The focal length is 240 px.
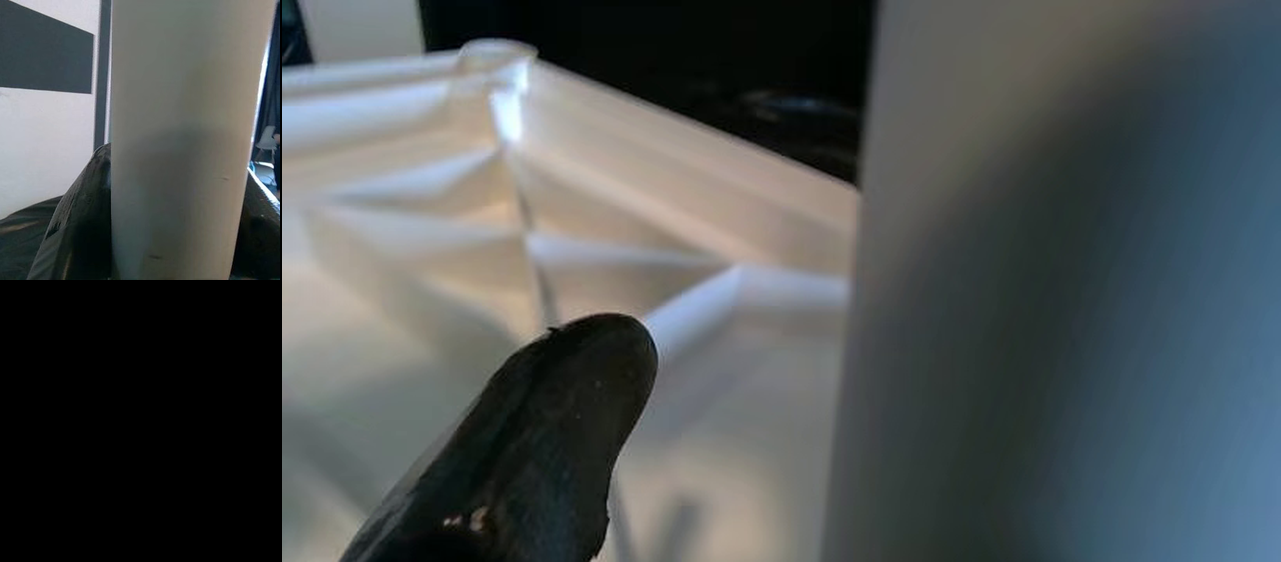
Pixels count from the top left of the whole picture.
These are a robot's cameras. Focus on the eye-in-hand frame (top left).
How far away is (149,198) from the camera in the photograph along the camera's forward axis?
0.179ft

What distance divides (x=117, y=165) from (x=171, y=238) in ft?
0.07

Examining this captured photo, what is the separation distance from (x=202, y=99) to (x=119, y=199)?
0.101 ft

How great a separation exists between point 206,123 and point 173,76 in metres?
0.01

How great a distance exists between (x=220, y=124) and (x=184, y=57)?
1.7cm

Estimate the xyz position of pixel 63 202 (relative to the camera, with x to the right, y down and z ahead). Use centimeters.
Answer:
(-2.1, 1.8, 6.5)

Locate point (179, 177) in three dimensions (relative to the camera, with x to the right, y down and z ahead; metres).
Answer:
(0.009, 0.009, 0.054)

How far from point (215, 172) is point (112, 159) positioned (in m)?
0.03

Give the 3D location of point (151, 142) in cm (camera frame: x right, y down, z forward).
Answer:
(0.3, 0.1, 5.5)

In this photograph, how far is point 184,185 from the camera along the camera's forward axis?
0.176 feet

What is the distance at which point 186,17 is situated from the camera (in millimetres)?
51

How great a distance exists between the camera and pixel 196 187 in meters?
0.05

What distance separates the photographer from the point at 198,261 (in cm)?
5.6

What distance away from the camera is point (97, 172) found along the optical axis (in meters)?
0.07

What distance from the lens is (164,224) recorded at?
54mm

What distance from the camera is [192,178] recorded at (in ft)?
0.18

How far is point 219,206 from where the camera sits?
0.180 feet
